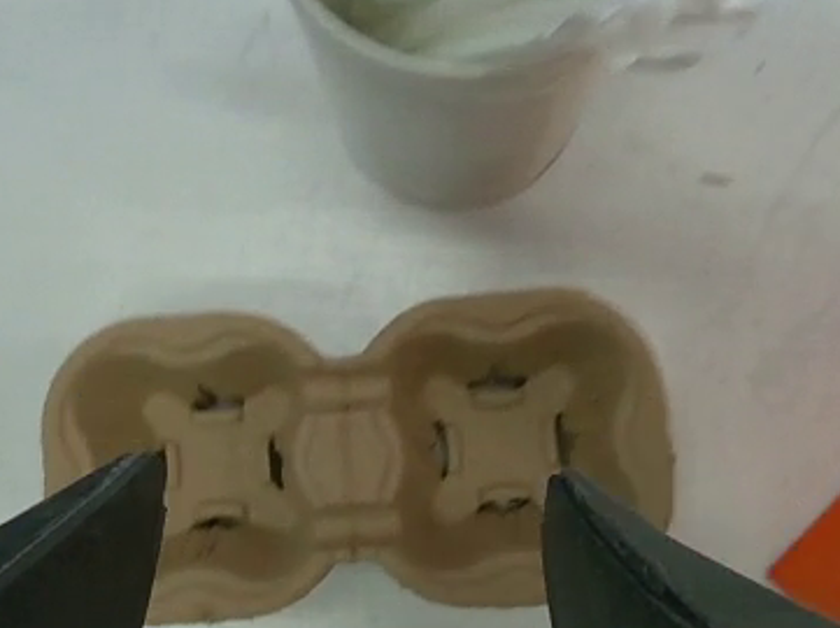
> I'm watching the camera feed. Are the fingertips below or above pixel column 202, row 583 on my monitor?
Above
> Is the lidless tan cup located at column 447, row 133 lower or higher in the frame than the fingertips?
Higher
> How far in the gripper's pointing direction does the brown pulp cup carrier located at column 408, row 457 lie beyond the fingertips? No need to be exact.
10cm
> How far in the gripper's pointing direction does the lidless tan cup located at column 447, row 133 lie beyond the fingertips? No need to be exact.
16cm
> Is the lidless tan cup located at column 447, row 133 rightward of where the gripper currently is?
Yes
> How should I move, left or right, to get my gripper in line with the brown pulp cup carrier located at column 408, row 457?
Right
